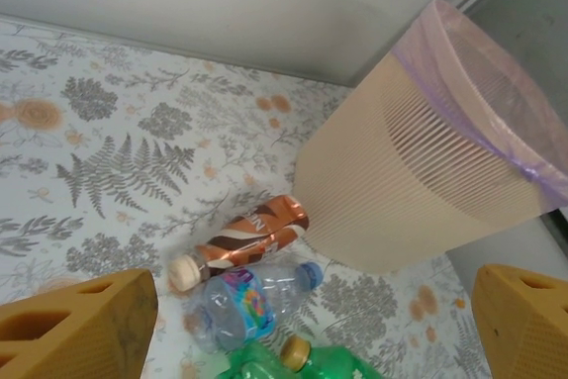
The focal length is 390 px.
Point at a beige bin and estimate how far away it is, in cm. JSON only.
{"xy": [447, 150], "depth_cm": 37.2}
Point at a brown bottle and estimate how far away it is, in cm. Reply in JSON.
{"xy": [256, 235], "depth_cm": 41.8}
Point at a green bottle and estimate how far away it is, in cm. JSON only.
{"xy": [333, 361], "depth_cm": 39.1}
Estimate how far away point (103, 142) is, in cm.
42.9
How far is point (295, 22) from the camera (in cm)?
70.2
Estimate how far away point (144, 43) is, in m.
0.554
